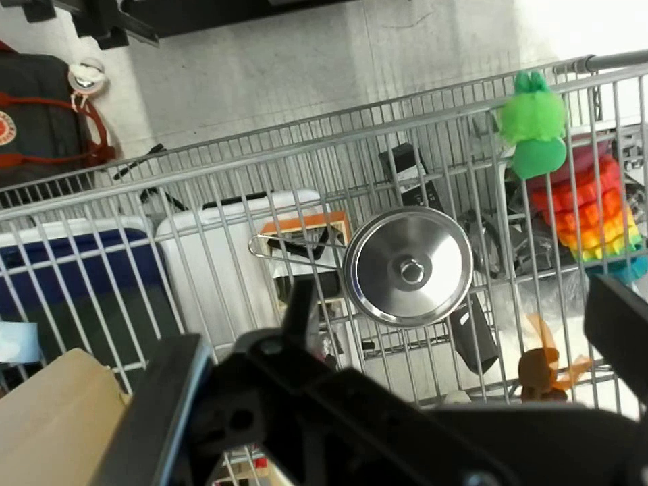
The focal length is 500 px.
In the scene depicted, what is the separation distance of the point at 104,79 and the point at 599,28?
39.95 inches

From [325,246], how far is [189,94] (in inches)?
20.87

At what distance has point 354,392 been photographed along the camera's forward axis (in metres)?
0.092

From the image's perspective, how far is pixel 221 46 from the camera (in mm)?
1023

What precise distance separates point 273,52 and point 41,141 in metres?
0.488

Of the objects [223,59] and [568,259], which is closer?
[568,259]

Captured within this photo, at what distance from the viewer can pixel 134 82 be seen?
1051 mm

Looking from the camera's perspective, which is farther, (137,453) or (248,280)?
(248,280)

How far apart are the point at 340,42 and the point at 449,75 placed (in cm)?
23.4

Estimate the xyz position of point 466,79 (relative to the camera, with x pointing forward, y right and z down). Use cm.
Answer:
(101.3, 29.8, -34.2)

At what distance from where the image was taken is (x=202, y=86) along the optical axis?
104.6 centimetres

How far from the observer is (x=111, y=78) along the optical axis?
3.448 ft

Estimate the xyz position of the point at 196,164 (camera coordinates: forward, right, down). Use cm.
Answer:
(108.4, -27.1, -16.8)

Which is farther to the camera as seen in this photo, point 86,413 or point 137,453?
point 86,413

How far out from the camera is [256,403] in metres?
0.105

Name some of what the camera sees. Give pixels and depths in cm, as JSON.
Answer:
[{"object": "knob", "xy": [412, 271], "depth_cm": 37.9}, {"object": "lid", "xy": [382, 277], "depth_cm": 38.3}, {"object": "green toy", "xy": [534, 127], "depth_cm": 34.1}]

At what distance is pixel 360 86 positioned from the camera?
1029 mm

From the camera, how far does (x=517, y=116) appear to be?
34.5 cm
